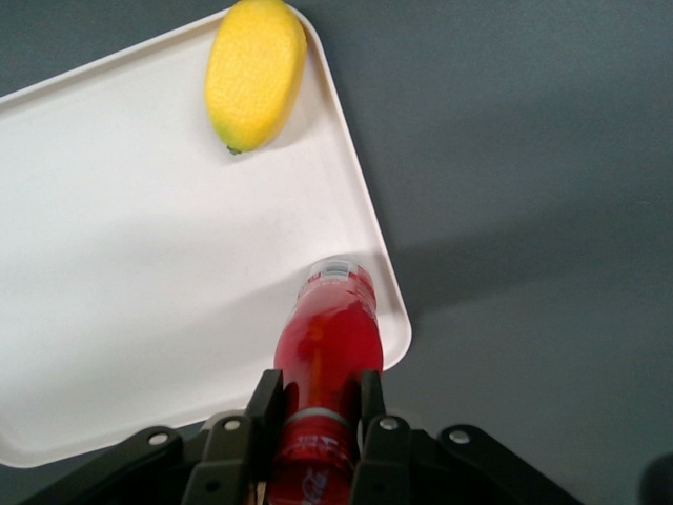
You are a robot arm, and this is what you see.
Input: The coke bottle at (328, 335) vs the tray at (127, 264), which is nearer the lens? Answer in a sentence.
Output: Out of the coke bottle at (328, 335) and the tray at (127, 264), closest to the camera is the coke bottle.
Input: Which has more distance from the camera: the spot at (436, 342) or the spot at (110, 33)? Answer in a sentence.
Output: Ranking the spot at (110, 33) and the spot at (436, 342) by depth, the farther comes out as the spot at (436, 342).
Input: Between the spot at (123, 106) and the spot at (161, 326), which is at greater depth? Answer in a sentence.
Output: Looking at the spot at (123, 106) and the spot at (161, 326), the one further back is the spot at (161, 326).
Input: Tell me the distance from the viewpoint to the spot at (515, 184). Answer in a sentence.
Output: The range from the camera to the spot at (515, 184) is 11.1 inches.
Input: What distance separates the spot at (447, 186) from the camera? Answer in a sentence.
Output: The spot at (447, 186) appears at a camera distance of 11.1 inches.
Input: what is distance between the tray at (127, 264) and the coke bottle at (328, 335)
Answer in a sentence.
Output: As the crow flies, the tray at (127, 264) to the coke bottle at (328, 335) is 7.7 inches.
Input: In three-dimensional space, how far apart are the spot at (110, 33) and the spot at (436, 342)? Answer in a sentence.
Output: The vector from the spot at (110, 33) to the spot at (436, 342) has a length of 12.2 inches.
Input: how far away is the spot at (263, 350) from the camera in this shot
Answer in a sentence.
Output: The spot at (263, 350) appears at a camera distance of 12.8 inches.
